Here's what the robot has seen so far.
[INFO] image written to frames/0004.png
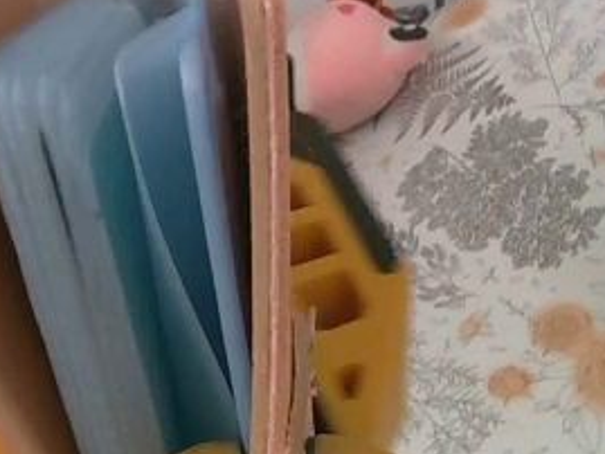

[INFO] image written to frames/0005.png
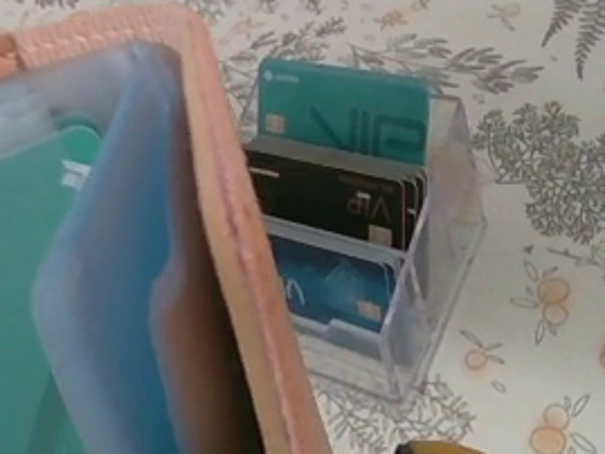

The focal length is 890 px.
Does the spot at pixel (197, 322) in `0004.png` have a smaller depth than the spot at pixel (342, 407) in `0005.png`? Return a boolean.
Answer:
True
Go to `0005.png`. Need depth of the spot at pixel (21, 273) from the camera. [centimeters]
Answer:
11.0 centimeters
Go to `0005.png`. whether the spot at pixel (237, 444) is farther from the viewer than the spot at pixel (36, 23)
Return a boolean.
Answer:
False
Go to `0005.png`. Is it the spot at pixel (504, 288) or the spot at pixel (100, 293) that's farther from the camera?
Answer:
The spot at pixel (504, 288)
